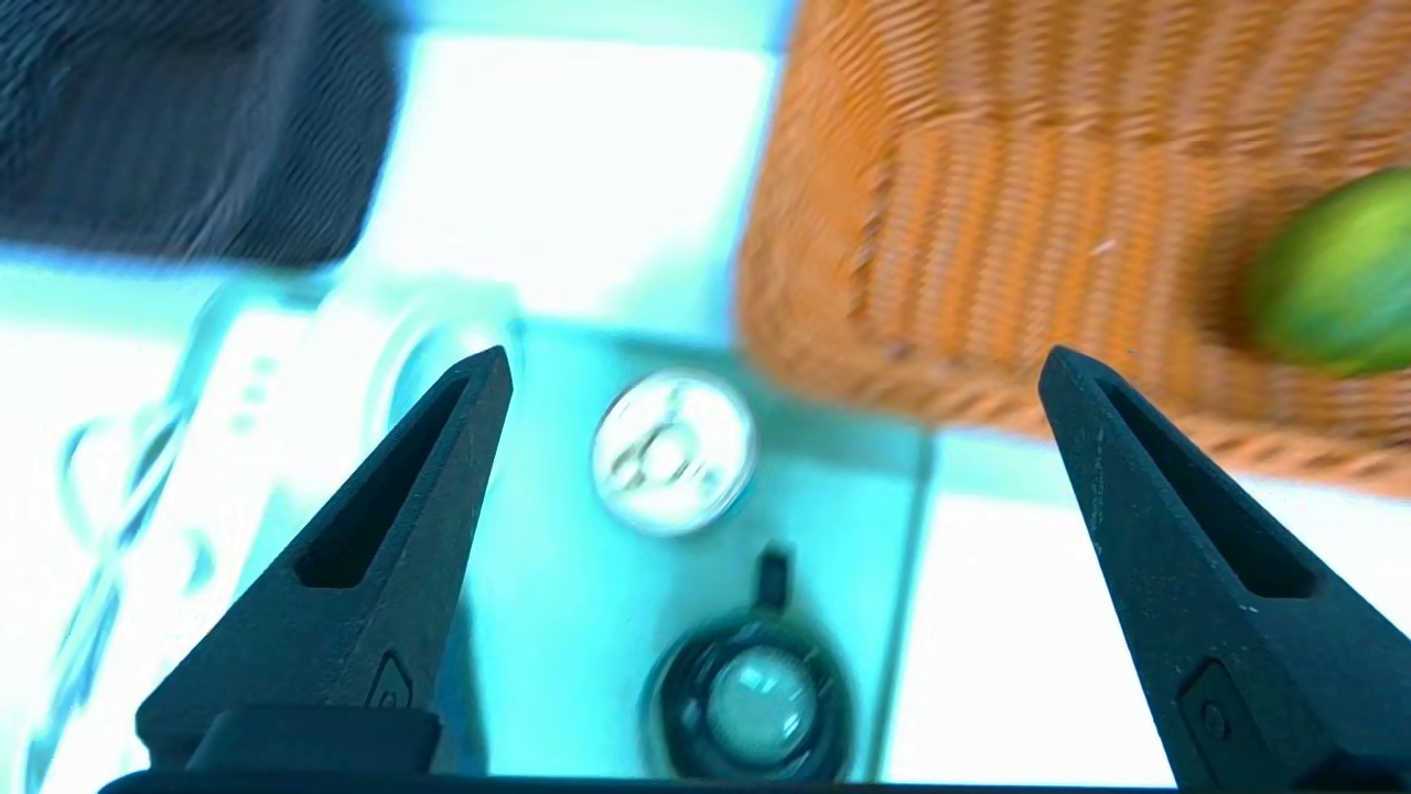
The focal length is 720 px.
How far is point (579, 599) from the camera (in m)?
0.32
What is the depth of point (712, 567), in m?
0.31
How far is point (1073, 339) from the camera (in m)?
0.30
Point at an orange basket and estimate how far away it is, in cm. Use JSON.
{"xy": [1045, 158], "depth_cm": 32.9}
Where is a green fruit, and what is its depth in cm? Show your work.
Position in the image: (1329, 279)
Endpoints: (1328, 195), (1328, 371)
Apparent span = 371 - 195 = 176 px
Actual span ~ 6.2 cm
Depth = focal length * actual span / apparent span = 720 * 6.2 / 176 = 25.4 cm
